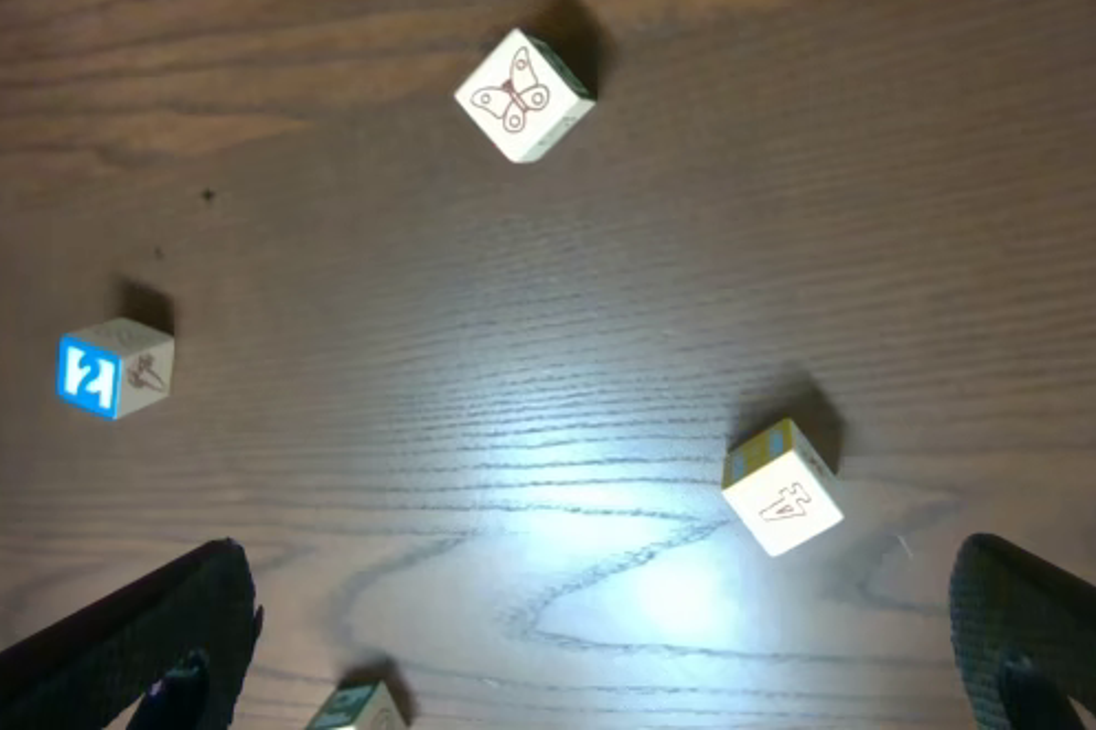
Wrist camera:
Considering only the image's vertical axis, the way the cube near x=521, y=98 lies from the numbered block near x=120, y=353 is up.
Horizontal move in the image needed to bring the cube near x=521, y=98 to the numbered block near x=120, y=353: left.
